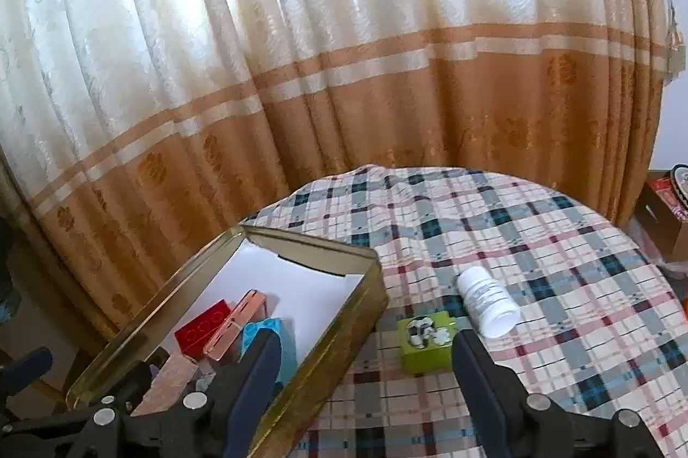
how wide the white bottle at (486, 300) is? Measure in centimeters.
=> My estimate is 3.5 centimeters.
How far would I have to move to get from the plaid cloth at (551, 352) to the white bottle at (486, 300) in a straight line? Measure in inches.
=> I get 2.7 inches.
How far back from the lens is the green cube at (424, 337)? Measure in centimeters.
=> Approximately 22.7 centimeters.
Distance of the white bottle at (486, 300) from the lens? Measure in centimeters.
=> Approximately 23.4 centimeters.
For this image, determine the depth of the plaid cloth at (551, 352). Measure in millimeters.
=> I'd estimate 219 millimeters.
